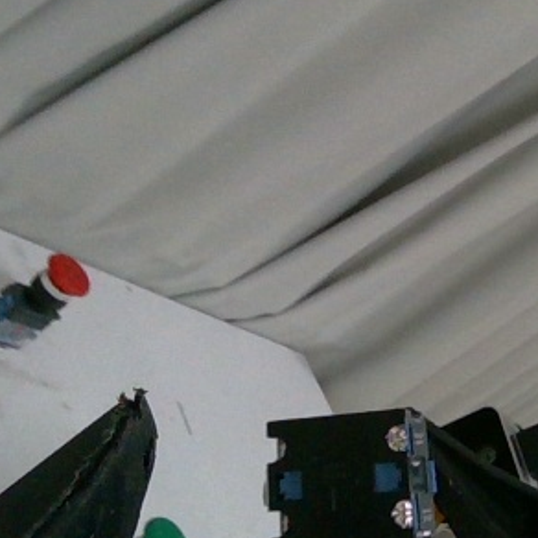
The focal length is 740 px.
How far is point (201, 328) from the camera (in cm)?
87.5
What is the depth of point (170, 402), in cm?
70.9
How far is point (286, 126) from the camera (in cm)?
67.3
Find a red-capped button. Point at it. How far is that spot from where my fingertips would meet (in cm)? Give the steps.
Where the fingertips would meet: pixel (441, 407), depth: about 10.2 cm
Red-capped button: pixel (67, 273), depth: about 54.2 cm
Ahead = object depth - fingertip depth = 54.2 - 10.2 = 44.0 cm
Right of the fingertips: about -23.8 cm
Down from the fingertips: about -0.6 cm
Total distance = sqrt(ahead^2 + right^2 + down^2) = sqrt(44.0^2 + (-23.8)^2 + (-0.6)^2) = 50.0 cm
